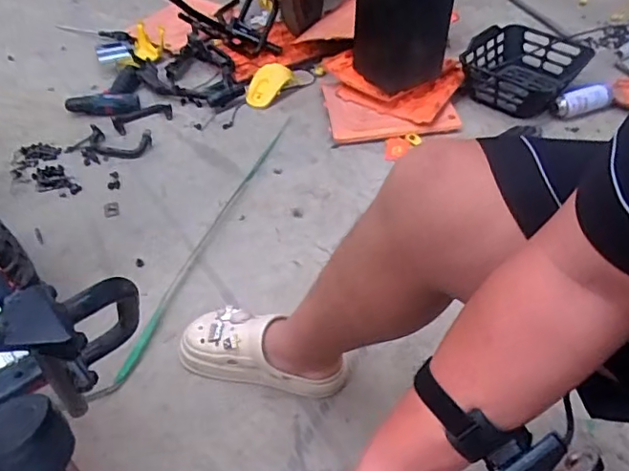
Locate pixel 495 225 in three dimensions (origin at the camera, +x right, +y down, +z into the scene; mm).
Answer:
(141, -7, 417)

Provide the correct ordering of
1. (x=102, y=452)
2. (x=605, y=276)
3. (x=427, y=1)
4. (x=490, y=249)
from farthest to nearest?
(x=427, y=1)
(x=102, y=452)
(x=490, y=249)
(x=605, y=276)

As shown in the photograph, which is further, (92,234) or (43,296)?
(92,234)

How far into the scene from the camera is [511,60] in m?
1.505

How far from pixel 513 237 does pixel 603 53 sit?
1.483 meters

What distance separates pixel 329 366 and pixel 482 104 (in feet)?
2.981

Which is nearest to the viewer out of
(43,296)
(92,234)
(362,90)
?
(43,296)

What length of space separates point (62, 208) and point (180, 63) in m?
0.558

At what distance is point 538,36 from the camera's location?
1.514 metres

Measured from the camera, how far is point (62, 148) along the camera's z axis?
4.152 feet

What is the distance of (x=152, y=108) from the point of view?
137.3cm

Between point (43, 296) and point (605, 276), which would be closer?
point (605, 276)

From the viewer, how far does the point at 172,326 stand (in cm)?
94.4

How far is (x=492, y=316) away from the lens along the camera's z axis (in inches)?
15.31

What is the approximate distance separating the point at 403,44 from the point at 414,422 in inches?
42.73

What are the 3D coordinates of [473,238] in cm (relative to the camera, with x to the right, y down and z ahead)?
(12.8, 0.2, 43.2)

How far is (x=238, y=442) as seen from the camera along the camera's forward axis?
2.636 ft

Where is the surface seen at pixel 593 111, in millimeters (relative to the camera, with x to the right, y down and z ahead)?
(711, -317, 1363)

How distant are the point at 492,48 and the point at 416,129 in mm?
400

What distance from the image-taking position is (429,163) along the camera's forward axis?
0.446m

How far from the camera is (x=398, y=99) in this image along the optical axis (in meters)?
1.366

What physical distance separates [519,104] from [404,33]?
372 mm

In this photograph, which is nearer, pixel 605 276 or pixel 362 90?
pixel 605 276
